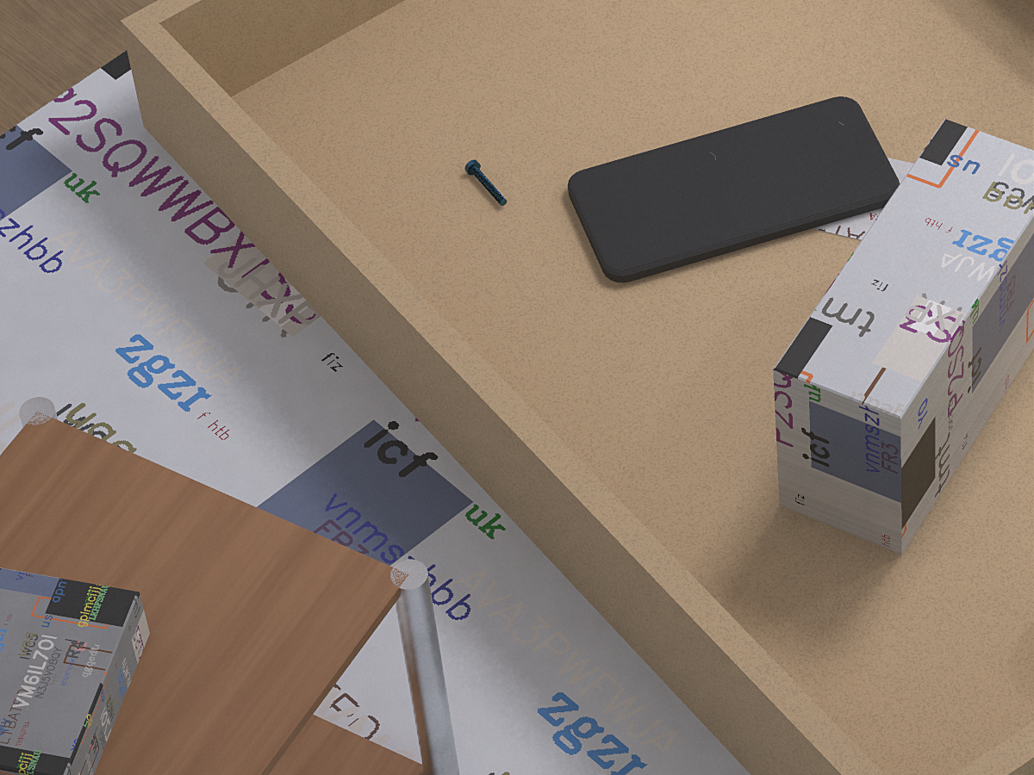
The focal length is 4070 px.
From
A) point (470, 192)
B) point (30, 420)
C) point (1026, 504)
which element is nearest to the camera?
point (30, 420)

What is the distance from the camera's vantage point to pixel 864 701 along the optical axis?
176.2 centimetres

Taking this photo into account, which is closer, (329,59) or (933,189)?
(933,189)

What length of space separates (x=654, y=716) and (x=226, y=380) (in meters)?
0.283

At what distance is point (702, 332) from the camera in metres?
1.902

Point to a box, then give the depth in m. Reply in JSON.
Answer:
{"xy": [912, 342], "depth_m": 1.762}

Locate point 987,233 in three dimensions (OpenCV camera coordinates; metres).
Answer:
(0.208, -0.068, 1.798)

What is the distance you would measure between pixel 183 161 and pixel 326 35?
105 millimetres

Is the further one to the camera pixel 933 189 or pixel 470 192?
pixel 470 192

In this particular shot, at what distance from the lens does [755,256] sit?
1930 mm

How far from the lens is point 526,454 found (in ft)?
5.845

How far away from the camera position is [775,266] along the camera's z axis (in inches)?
75.77

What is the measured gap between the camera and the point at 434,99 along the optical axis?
2.011 metres

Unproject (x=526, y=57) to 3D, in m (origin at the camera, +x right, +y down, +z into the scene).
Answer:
(0.005, -0.164, 2.025)

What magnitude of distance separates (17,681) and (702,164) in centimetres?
51.7

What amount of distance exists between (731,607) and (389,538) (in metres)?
0.161

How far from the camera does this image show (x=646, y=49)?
2.022m

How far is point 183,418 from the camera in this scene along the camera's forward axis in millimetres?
1897
